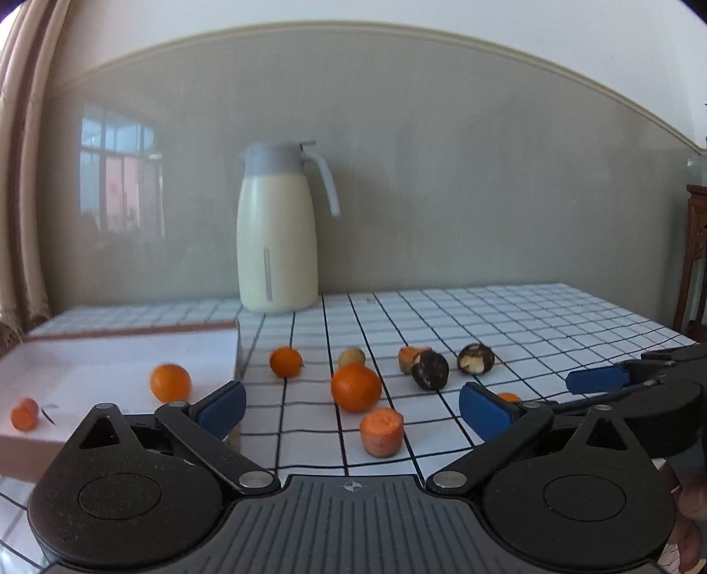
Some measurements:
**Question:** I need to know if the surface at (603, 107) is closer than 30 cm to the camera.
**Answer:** No

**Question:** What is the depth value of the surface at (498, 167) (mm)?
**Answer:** 611

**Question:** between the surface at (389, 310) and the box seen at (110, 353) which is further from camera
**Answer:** surface at (389, 310)

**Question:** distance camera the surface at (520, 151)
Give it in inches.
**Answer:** 23.9

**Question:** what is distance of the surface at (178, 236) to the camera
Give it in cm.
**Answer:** 57.2

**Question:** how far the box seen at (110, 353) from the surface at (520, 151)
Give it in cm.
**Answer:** 82.3

